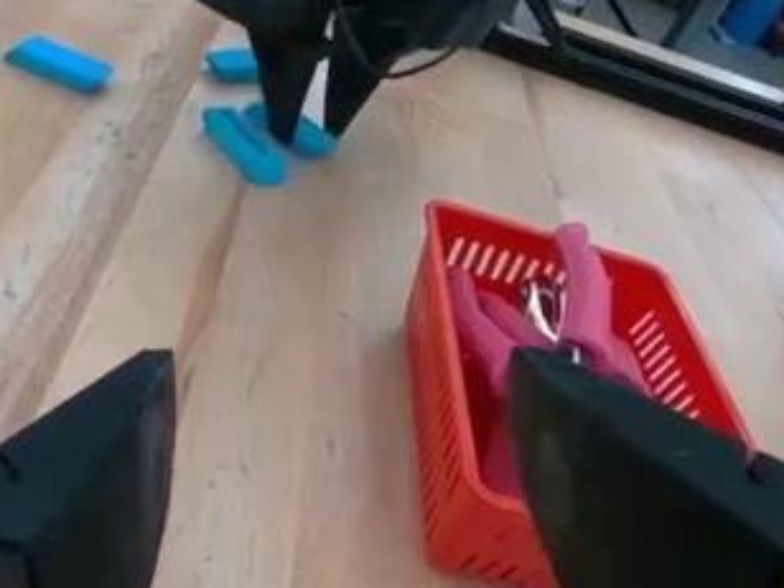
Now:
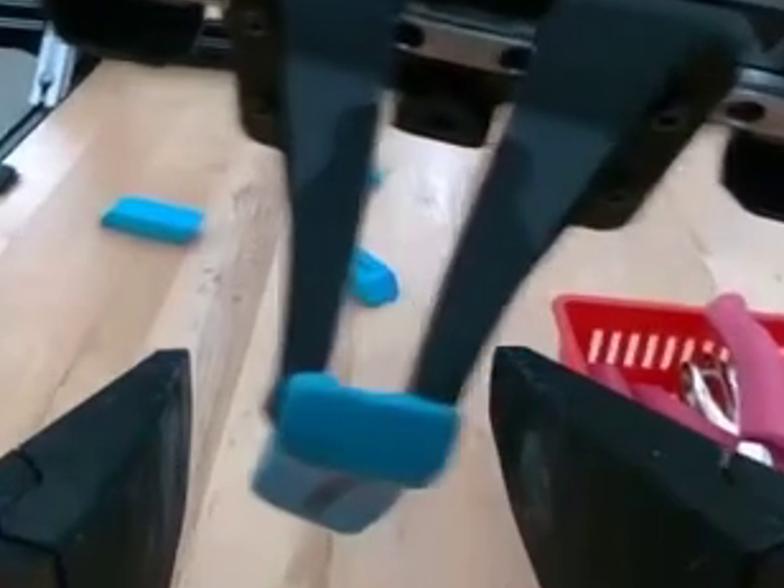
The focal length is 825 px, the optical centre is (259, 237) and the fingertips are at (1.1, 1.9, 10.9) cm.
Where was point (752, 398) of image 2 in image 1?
[575, 317]
